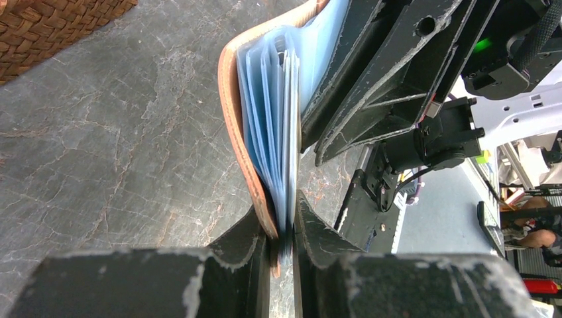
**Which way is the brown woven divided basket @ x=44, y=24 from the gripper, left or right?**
Left.

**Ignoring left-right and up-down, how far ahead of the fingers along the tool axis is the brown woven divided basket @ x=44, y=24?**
About 9.5 centimetres.

